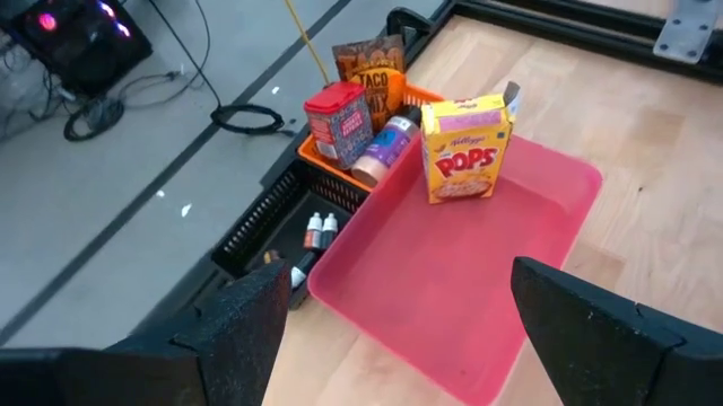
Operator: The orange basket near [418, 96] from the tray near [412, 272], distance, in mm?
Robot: That's roughly 211 millimeters.
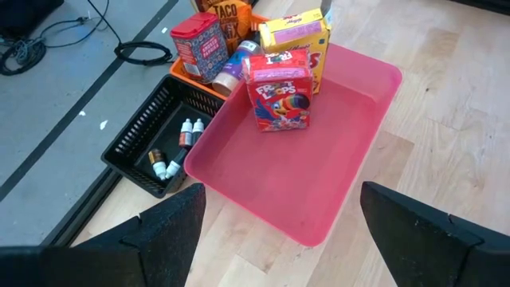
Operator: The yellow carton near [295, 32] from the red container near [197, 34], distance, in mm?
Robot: That's roughly 136 millimeters.
